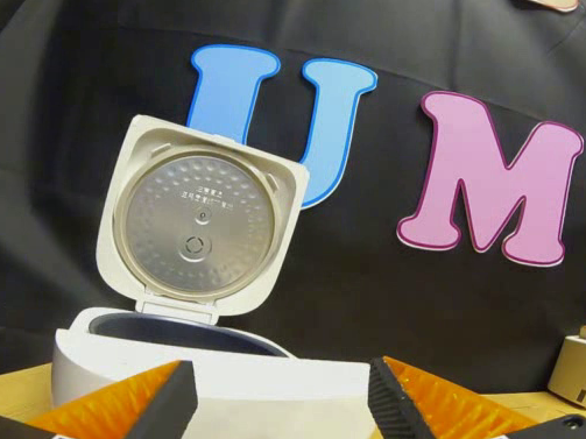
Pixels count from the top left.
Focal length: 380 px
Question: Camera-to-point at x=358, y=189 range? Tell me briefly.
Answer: The camera depth at the point at x=358, y=189 is 24.0 inches.

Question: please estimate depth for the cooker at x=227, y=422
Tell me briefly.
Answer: The depth of the cooker at x=227, y=422 is 6.1 inches.

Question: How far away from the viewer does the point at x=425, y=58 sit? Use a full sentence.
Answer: The point at x=425, y=58 lies at roughly 23.6 inches from the camera.

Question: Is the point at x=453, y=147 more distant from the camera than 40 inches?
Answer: No

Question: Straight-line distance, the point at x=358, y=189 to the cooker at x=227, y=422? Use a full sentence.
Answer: Measured point to point, the point at x=358, y=189 and the cooker at x=227, y=422 are 19.9 inches apart.

